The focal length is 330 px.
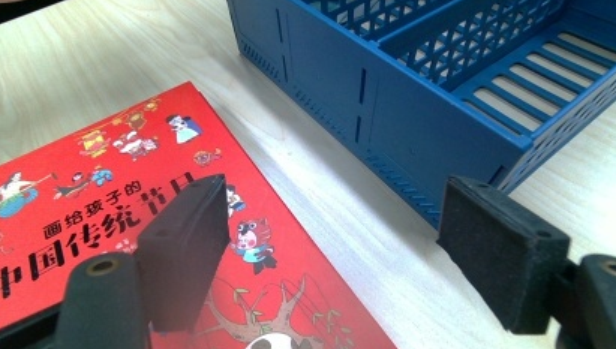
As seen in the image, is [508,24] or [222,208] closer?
[222,208]

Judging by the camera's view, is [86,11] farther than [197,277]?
Yes

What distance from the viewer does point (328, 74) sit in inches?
8.03

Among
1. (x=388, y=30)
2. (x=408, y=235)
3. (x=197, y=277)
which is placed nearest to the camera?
(x=197, y=277)

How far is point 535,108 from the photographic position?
0.813ft

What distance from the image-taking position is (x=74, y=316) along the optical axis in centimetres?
5.1

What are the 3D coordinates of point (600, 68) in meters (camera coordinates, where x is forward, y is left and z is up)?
(0.272, -0.244, 0.089)

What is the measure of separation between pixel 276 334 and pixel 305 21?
170 mm

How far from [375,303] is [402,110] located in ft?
0.341

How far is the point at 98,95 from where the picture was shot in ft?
0.954

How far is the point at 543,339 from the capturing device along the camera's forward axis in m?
0.163

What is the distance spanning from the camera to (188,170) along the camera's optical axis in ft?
0.632

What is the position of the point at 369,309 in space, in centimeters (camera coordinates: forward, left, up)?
(17.5, -3.3, -7.3)

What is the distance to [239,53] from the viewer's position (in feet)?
1.022

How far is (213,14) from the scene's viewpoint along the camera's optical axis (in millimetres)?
357

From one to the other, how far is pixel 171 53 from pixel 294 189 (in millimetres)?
207

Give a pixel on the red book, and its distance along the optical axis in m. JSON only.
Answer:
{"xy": [84, 190], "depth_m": 0.189}

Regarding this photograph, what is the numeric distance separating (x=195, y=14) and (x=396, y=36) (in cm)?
27.6
